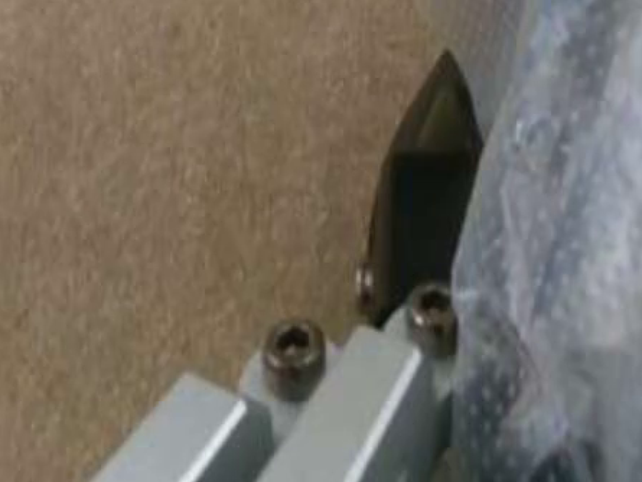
Question: depth from camera for the point at (352, 88)
(in centimeters)
Answer: around 39.1 cm

Question: depth from camera for the point at (212, 142)
(in centimeters)
Answer: around 38.5 cm

Question: depth from camera for the point at (49, 423)
(in centimeters)
Answer: around 35.3 cm

Question: depth from camera for the point at (309, 159)
(in centimeters)
Answer: around 38.2 cm

Question: depth from camera for the point at (250, 183)
(in centimeters)
Answer: around 38.0 cm

Question: depth from camera for the point at (205, 338)
(in centimeters)
Answer: around 36.2 cm

